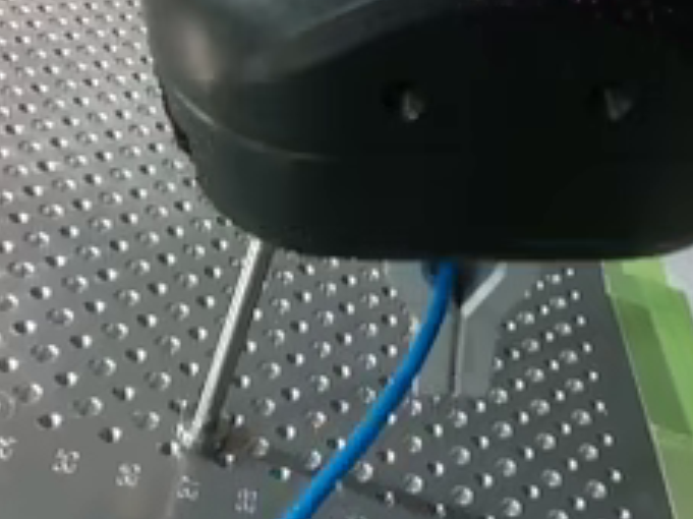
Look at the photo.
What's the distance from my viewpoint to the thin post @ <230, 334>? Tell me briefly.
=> Close to 0.295 m.
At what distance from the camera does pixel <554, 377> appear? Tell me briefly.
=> Around 0.416 m.
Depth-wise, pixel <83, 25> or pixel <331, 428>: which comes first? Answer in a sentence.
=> I'd say pixel <331, 428>.
